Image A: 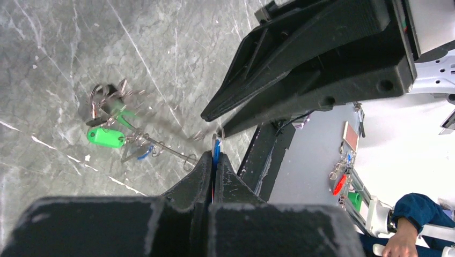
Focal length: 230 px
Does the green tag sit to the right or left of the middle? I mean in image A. left
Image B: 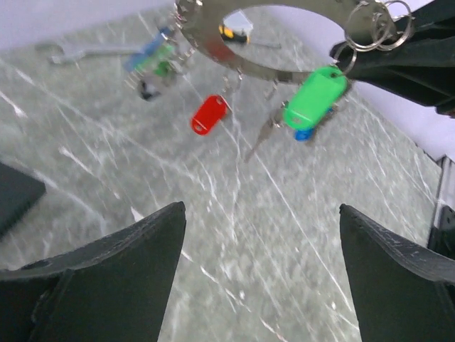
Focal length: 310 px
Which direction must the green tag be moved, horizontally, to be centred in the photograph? left
